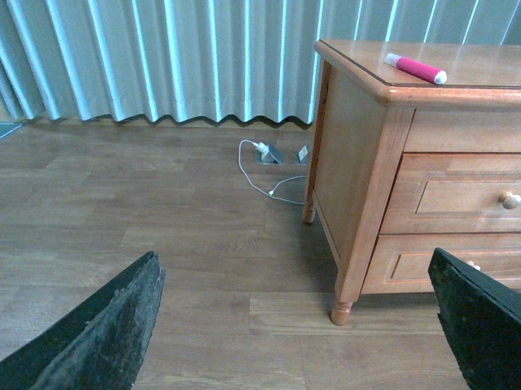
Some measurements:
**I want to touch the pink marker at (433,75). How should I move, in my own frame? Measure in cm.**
20.4 centimeters right, 0.2 centimeters up, 34.2 centimeters forward

